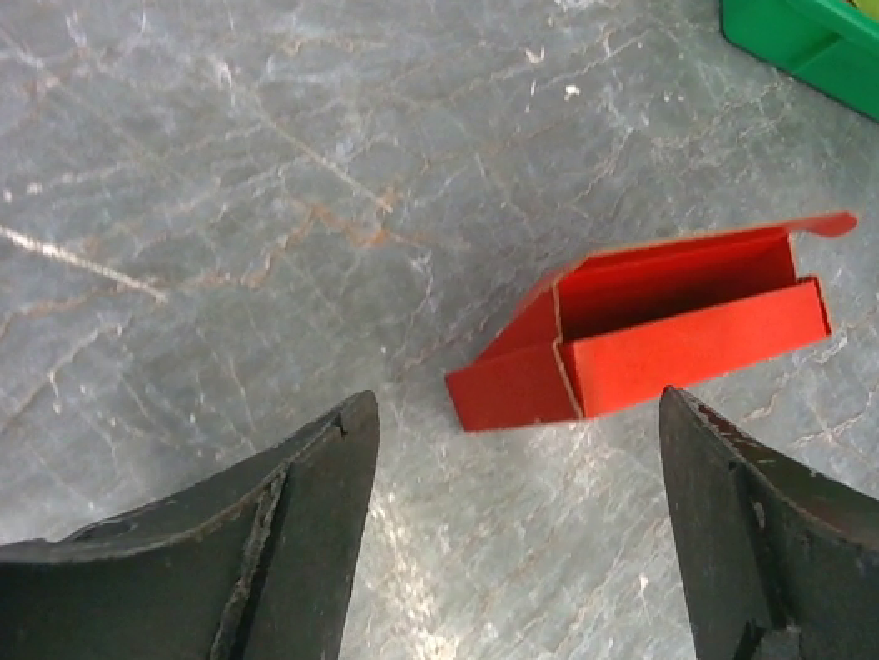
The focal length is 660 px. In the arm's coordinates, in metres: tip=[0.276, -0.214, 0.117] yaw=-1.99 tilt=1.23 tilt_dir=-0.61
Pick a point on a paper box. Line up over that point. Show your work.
Paper box: at (636, 290)
Going straight down, the gripper lands at: (385, 459)
Gap right in the picture ≈ 0.081 m
Gap up in the picture ≈ 0.064 m
Picture right, in the arm's axes = (cos(yaw), sin(yaw)) = (cos(-1.99), sin(-1.99)) = (-0.407, -0.913)
Picture up, in the arm's axes = (-sin(yaw), cos(yaw)) = (0.913, -0.407)
Move = gap right * picture right + gap up * picture up = 0.081 * (-0.407, -0.913) + 0.064 * (0.913, -0.407) = (0.025, -0.100) m
New position = tip + move = (0.276, -0.214) + (0.025, -0.100) = (0.301, -0.314) m
Distance to move = sqrt(0.025^2 + (-0.100)^2) = 0.103 m
Already lined up (within 0.02 m)? 0.103 >= 0.02, so no
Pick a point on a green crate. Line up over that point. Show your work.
Green crate: at (779, 15)
Going straight down, the gripper lands at: (385, 459)
Gap right in the picture ≈ 0.199 m
Gap up in the picture ≈ 0.253 m
Picture right, in the arm's axes = (cos(yaw), sin(yaw)) = (cos(-1.99), sin(-1.99)) = (-0.407, -0.913)
Picture up, in the arm's axes = (-sin(yaw), cos(yaw)) = (0.913, -0.407)
Move = gap right * picture right + gap up * picture up = 0.199 * (-0.407, -0.913) + 0.253 * (0.913, -0.407) = (0.150, -0.285) m
New position = tip + move = (0.276, -0.214) + (0.150, -0.285) = (0.426, -0.499) m
Distance to move = sqrt(0.150^2 + (-0.285)^2) = 0.322 m
Already lined up (within 0.02 m)? 0.322 >= 0.02, so no
